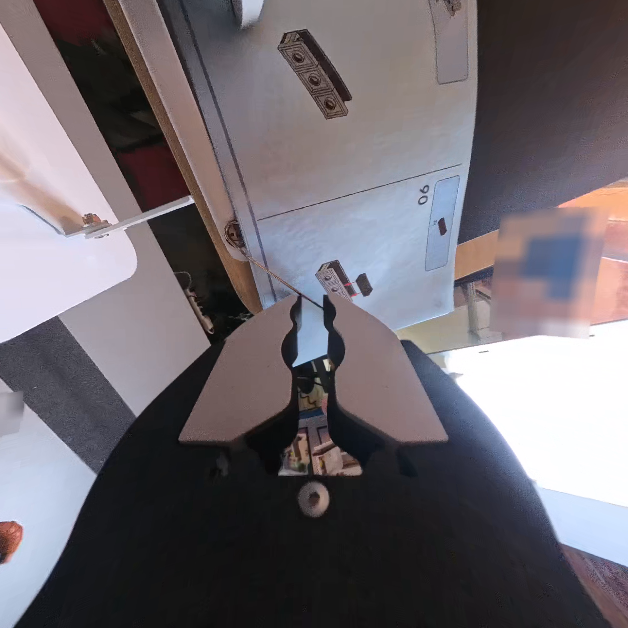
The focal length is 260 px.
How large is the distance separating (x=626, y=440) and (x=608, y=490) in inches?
2.71

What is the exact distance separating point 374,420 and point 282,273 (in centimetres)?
7.9

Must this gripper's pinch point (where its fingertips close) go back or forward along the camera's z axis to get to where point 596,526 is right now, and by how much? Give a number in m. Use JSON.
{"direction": "forward", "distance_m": 0.161}

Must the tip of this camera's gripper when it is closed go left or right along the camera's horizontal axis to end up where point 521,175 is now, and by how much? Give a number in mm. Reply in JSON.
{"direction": "right", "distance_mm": 125}

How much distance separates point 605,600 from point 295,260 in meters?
5.870

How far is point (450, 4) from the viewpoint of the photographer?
0.332ft

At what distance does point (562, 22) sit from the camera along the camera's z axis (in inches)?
5.24

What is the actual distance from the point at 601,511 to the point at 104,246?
0.615m

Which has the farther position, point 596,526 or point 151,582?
point 596,526

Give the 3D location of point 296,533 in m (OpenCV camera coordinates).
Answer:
(-0.003, 0.038, 0.045)

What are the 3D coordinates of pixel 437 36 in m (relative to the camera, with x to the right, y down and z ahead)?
(0.049, -0.109, 0.104)

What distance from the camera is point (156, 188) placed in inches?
53.96

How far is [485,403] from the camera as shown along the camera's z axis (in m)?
0.421

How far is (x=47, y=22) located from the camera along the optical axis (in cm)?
104.0

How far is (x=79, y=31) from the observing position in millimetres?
1178

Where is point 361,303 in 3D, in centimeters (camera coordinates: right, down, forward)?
(2.8, -0.6, 15.4)

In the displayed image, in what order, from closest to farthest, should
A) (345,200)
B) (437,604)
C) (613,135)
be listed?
(437,604), (345,200), (613,135)

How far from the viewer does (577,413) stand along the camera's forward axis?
0.329 meters

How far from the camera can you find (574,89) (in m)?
0.149

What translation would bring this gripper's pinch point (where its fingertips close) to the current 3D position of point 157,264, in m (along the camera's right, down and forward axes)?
(-0.178, -0.049, 0.156)

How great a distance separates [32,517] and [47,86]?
32.0 centimetres

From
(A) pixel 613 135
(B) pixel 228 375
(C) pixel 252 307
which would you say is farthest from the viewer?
(A) pixel 613 135

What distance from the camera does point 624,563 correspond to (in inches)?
10.39

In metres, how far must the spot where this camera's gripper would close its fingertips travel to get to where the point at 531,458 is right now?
0.441

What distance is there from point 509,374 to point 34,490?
504 millimetres

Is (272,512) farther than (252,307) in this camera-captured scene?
No
